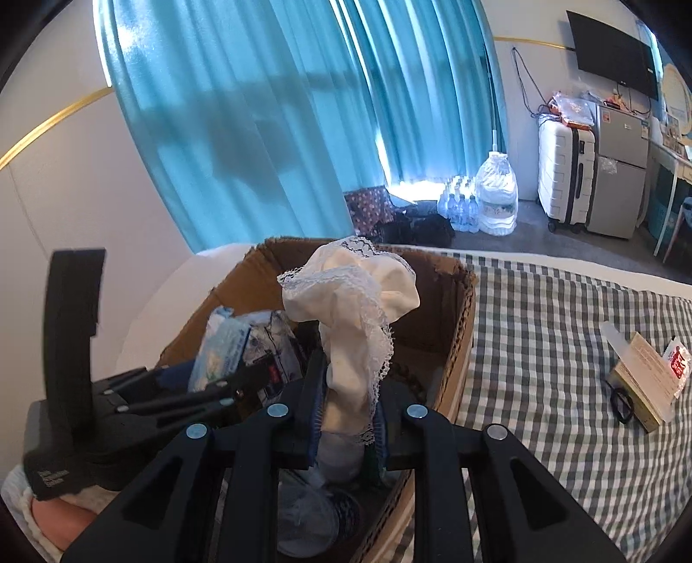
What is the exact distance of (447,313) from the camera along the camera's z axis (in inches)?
8.16

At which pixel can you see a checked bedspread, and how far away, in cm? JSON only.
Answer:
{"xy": [562, 325], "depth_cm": 23.3}

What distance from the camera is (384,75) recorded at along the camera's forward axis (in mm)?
1346

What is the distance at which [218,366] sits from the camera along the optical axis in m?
0.141

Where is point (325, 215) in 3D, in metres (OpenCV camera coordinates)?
(-0.098, -0.353, 1.224)

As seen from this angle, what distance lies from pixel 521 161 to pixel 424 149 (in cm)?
69.8

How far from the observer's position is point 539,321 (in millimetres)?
250

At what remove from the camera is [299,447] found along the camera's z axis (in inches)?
2.60

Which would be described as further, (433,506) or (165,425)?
(165,425)

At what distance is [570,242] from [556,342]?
138.4cm

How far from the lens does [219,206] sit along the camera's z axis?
749mm

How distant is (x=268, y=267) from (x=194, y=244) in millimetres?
580

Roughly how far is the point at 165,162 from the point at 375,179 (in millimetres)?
1465

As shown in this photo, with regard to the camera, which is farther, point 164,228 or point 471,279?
point 164,228

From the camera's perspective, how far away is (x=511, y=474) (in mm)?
45

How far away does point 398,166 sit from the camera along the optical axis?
1.822 m

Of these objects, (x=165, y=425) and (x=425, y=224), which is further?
(x=425, y=224)

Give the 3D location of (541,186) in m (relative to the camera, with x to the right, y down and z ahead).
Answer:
(1.240, -0.660, 1.259)

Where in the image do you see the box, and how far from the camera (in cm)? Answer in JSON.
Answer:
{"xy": [459, 277], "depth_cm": 16.9}

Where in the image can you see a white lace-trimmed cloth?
(350, 303)
